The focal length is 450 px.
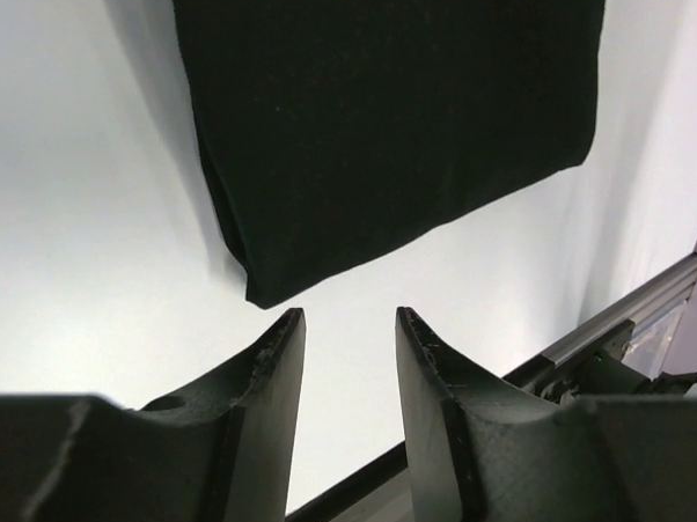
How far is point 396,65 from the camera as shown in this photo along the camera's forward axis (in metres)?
0.216

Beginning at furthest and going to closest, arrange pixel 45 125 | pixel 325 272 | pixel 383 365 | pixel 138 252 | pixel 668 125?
1. pixel 668 125
2. pixel 383 365
3. pixel 325 272
4. pixel 138 252
5. pixel 45 125

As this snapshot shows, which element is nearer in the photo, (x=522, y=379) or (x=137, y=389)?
(x=137, y=389)

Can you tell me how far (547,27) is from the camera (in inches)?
10.52

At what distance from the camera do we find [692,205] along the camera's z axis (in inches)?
22.52

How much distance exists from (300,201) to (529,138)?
0.174m

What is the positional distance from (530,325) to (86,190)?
392mm

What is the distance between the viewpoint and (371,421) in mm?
345

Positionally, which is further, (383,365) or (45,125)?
(383,365)

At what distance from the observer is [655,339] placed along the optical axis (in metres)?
0.694

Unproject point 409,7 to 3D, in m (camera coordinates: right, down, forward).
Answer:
(0.028, -0.117, 0.207)

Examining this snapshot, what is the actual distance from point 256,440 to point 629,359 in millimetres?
719

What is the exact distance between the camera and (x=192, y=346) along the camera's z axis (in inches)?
8.97

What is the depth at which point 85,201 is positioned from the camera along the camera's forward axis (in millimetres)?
175

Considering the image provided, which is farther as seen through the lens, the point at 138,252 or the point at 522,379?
the point at 522,379

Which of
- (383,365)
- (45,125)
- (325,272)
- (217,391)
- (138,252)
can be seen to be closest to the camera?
(217,391)

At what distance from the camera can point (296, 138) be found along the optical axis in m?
0.203

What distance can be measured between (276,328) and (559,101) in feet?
0.884

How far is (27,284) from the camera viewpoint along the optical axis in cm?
17.5

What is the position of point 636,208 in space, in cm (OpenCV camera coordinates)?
(30.2, -5.5, 47.2)

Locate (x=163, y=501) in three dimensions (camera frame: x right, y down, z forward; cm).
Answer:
(-2.0, 2.6, 4.9)

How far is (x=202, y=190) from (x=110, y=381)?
9.9 centimetres
